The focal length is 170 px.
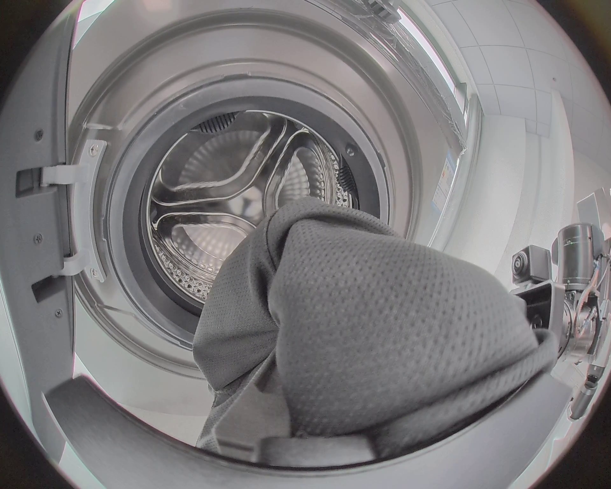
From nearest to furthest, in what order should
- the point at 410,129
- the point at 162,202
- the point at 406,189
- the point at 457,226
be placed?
1. the point at 410,129
2. the point at 406,189
3. the point at 162,202
4. the point at 457,226

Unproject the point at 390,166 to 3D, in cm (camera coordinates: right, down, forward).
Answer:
(10.7, -9.8, 18.3)

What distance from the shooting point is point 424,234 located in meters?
0.264

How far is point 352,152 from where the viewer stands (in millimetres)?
164

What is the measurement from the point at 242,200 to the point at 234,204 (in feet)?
0.072

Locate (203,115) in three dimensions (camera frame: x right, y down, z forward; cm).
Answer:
(-8.7, -11.1, 10.5)

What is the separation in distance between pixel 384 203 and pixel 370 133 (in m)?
0.086

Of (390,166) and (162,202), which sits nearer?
(390,166)

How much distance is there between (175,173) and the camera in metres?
0.311

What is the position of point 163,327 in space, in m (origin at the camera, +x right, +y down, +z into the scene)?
(-0.161, 0.094, 0.138)

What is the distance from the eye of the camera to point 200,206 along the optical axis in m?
0.360

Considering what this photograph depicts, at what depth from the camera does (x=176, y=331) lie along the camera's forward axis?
0.488ft

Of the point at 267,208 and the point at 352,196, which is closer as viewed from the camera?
the point at 352,196

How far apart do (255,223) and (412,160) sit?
14.75 inches

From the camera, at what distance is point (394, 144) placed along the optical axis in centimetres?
16.9

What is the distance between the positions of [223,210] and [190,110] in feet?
1.058

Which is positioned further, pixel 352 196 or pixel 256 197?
pixel 256 197

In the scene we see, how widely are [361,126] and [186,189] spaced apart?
39.2 centimetres

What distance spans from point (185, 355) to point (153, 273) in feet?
0.376

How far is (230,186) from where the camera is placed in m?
0.361

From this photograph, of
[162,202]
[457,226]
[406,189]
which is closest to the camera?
[406,189]

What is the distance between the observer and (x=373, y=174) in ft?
0.560

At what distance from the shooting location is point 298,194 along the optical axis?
46.0cm
